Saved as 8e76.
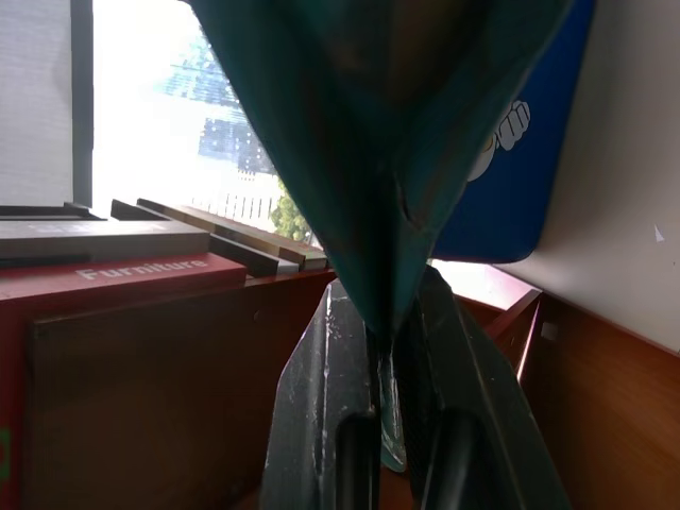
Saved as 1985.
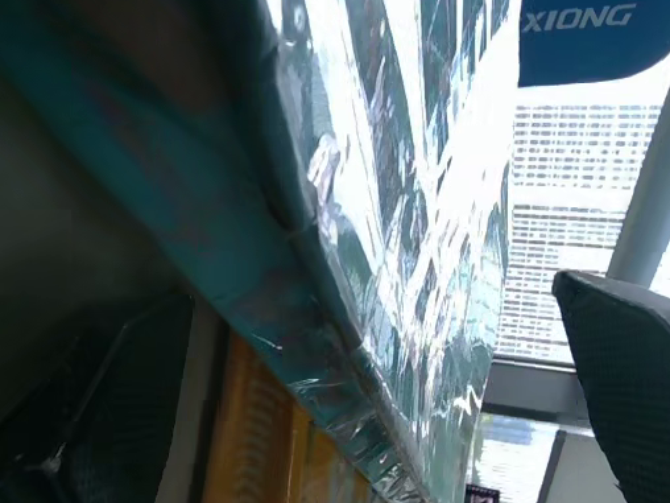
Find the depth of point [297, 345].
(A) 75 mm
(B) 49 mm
A
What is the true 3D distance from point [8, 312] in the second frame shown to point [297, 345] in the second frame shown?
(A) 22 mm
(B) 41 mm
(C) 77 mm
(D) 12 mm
B
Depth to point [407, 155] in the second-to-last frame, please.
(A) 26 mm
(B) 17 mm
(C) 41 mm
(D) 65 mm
D
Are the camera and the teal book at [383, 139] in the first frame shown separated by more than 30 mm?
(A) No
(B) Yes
B
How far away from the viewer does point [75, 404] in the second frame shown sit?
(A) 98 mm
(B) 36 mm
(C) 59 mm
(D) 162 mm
C
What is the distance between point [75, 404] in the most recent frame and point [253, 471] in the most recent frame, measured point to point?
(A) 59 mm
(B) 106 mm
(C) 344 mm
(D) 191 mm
A
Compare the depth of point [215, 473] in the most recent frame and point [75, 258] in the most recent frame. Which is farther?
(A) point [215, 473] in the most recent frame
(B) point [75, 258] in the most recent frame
A
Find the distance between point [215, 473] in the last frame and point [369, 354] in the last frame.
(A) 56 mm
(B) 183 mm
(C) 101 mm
A
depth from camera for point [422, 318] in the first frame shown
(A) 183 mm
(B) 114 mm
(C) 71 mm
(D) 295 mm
C
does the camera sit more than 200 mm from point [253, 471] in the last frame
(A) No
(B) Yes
A
